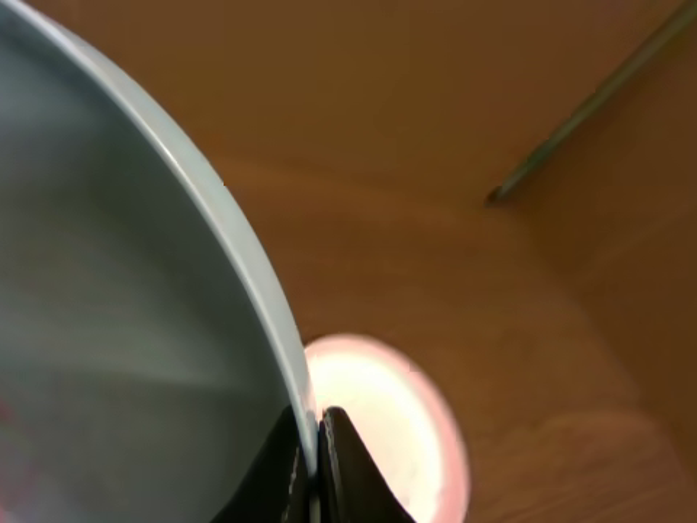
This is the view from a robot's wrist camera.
Need depth of point (420, 209) from the camera.
27.4 in

What's the distance to point (71, 315) from the camera position?
4.7 in

What's the depth of point (596, 295) in this frame?
28.8 in

What distance separates point (89, 34) from the camera?
16.2 in

Of point (400, 87) and point (559, 481), which one is farther from the camera?
point (400, 87)

